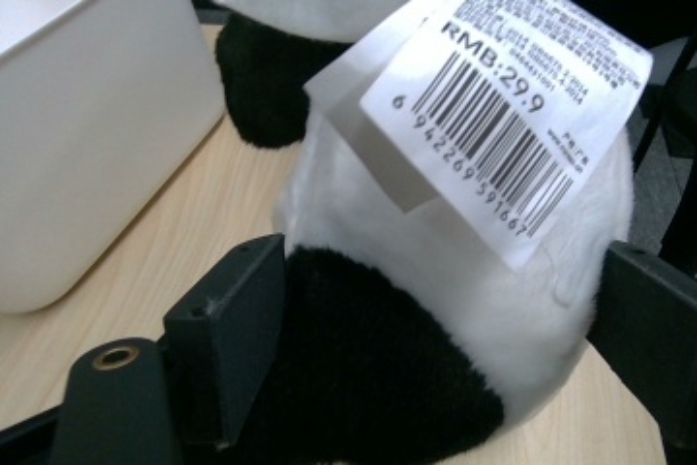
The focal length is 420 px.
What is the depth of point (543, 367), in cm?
11.3
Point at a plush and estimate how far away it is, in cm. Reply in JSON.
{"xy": [432, 338], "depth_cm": 8.9}
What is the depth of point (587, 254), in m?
0.091
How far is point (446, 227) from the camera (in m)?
0.102
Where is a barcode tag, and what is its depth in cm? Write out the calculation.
Position in the image: (500, 99)
Edge pixels: (417, 31), (591, 170)
Apparent size = √((591 − 417)² + (170 − 31)²) = 223 px
Real size ≈ 5.2 cm
Distance = focal length × real size / apparent size = 420 × 5.2 / 223 = 9.8 cm
